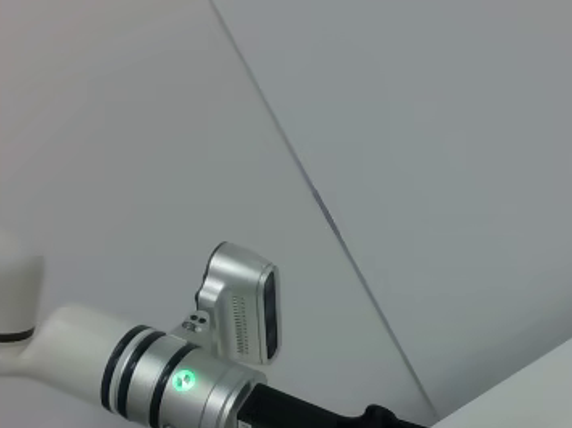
Input: Find the distance between pixel (x=408, y=349) and the camera. Answer in millimetres. Answer in JSON.
Output: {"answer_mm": 910}
Input: From where this photo was taken, how far away is pixel (x=115, y=401) in millimetres? Answer in JSON.
Output: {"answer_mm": 604}
Input: distance from pixel (x=408, y=349) to pixel (x=526, y=160) in millimetres? Answer in JSON.
Output: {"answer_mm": 212}
Input: How far does the camera sit from pixel (x=397, y=406) in millimetres? Answer in JSON.
Output: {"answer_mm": 907}
Input: Camera-to-pixel (x=526, y=160) range in millimetres? Answer in JSON.
Output: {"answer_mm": 924}
Input: What's the camera depth reading for pixel (x=155, y=218) in millimetres? Answer in JSON.
Output: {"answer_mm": 869}
Input: Find the distance between pixel (x=115, y=401) and pixel (x=155, y=218). Answer in millimetres. Answer in JSON.
Output: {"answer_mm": 287}
